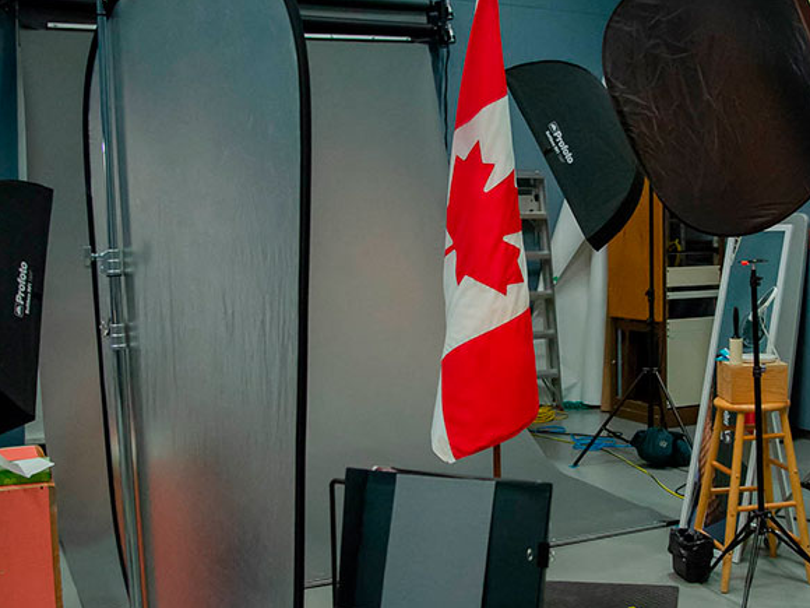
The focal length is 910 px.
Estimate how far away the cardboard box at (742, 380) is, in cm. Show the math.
Edges: (716, 383), (788, 383)
Actual size ≈ 25.6 cm
Size in the image = 788 − 716 = 72 px
Depth = focal length × actual size / size in the image = 910 × 25.6 / 72 = 323.6 cm
